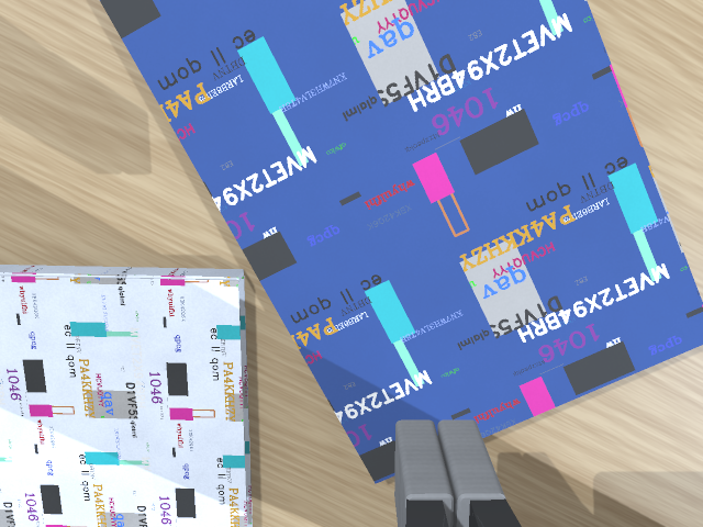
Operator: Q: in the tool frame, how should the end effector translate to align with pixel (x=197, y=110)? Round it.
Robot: 7cm to the left and 8cm up
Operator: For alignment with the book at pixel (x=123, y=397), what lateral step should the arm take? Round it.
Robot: 11cm to the left
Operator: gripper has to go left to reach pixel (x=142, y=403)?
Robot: yes
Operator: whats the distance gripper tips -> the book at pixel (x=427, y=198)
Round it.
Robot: 10cm
